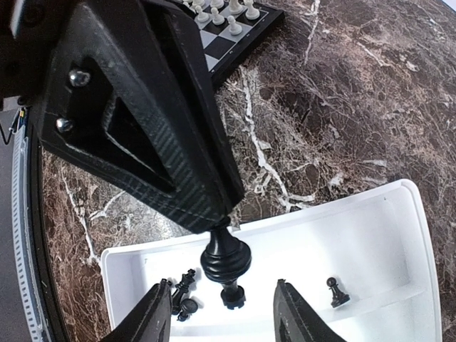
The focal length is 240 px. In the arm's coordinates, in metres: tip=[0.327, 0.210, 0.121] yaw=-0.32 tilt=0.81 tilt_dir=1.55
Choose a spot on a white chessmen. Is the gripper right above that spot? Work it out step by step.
White chessmen: pixel (235, 28)
Going straight down, the gripper lands at: (225, 293)
Error right in the picture ≈ -0.010 m (as if seen from straight overhead; perspective puts the point's pixel right of the landing spot)
Error up in the picture ≈ 0.264 m
Picture right, in the arm's axes = (cos(yaw), sin(yaw)) = (cos(-0.32), sin(-0.32)) = (0.949, -0.315)
Picture up, in the arm's axes = (-sin(yaw), cos(yaw)) = (0.315, 0.949)
Move = error right × picture right + error up × picture up = -0.010 × (0.949, -0.315) + 0.264 × (0.315, 0.949) = (0.074, 0.254) m
Target = tip + move = (0.327, 0.210) + (0.074, 0.254) = (0.401, 0.464) m
Length of the move = √(0.074² + 0.254²) = 0.265 m
Lined up (within 0.02 m)? 0.265 ≥ 0.02, so no
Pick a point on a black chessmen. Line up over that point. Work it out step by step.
Black chessmen: pixel (226, 256)
Going straight down, the gripper lands at: (225, 293)
Error right in the picture ≈ 0.007 m
Error up in the picture ≈ 0.018 m
Picture right, in the arm's axes = (cos(yaw), sin(yaw)) = (cos(-0.32), sin(-0.32)) = (0.949, -0.315)
Picture up, in the arm's axes = (-sin(yaw), cos(yaw)) = (0.315, 0.949)
Move = error right × picture right + error up × picture up = 0.007 × (0.949, -0.315) + 0.018 × (0.315, 0.949) = (0.012, 0.015) m
Target = tip + move = (0.327, 0.210) + (0.012, 0.015) = (0.339, 0.225) m
Length of the move = √(0.012² + 0.015²) = 0.019 m
Lined up to begin with (within 0.02 m)? 0.019 < 0.02, so yes
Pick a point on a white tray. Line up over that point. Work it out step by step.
White tray: pixel (366, 239)
Going straight down, the gripper lands at: (225, 293)
Error right in the picture ≈ 0.090 m
Error up in the picture ≈ 0.021 m
Picture right, in the arm's axes = (cos(yaw), sin(yaw)) = (cos(-0.32), sin(-0.32)) = (0.949, -0.315)
Picture up, in the arm's axes = (-sin(yaw), cos(yaw)) = (0.315, 0.949)
Move = error right × picture right + error up × picture up = 0.090 × (0.949, -0.315) + 0.021 × (0.315, 0.949) = (0.092, -0.008) m
Target = tip + move = (0.327, 0.210) + (0.092, -0.008) = (0.419, 0.202) m
Length of the move = √(0.092² + (-0.008)²) = 0.092 m
Lined up to begin with (within 0.02 m)? 0.092 ≥ 0.02, so no
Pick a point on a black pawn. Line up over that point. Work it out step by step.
Black pawn: pixel (340, 298)
Going straight down, the gripper lands at: (225, 293)
Error right in the picture ≈ 0.065 m
Error up in the picture ≈ -0.024 m
Picture right, in the arm's axes = (cos(yaw), sin(yaw)) = (cos(-0.32), sin(-0.32)) = (0.949, -0.315)
Picture up, in the arm's axes = (-sin(yaw), cos(yaw)) = (0.315, 0.949)
Move = error right × picture right + error up × picture up = 0.065 × (0.949, -0.315) + (-0.024) × (0.315, 0.949) = (0.054, -0.043) m
Target = tip + move = (0.327, 0.210) + (0.054, -0.043) = (0.381, 0.167) m
Length of the move = √(0.054² + (-0.043)²) = 0.069 m
Lined up to begin with (within 0.02 m)? 0.069 ≥ 0.02, so no
